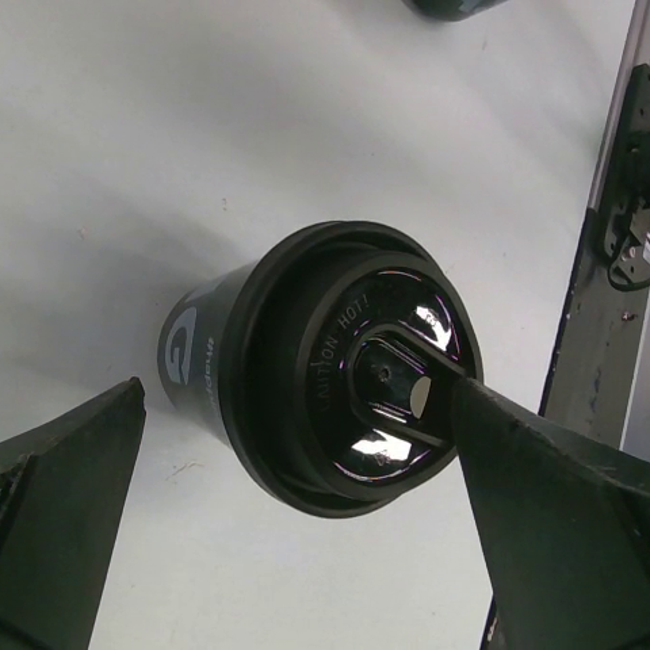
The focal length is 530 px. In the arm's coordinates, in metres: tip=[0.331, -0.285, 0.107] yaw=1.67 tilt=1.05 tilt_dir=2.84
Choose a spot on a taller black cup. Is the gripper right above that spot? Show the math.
Taller black cup: at (318, 358)
Where the gripper would land: (294, 391)
Offset right in the image ≈ -0.003 m
Offset up in the image ≈ 0.009 m
Image right, in the arm's axes = (cos(yaw), sin(yaw)) = (cos(1.67), sin(1.67)) = (-0.099, 0.995)
Image up, in the arm's axes = (-sin(yaw), cos(yaw)) = (-0.995, -0.099)
Move = offset right × image right + offset up × image up = -0.003 × (-0.099, 0.995) + 0.009 × (-0.995, -0.099) = (-0.009, -0.004) m
Goal = tip + move = (0.331, -0.285) + (-0.009, -0.004) = (0.322, -0.289) m
Length of the move = √((-0.009)² + (-0.004)²) = 0.010 m
Lined up (within 0.02 m)? 0.010 < 0.02, so yes
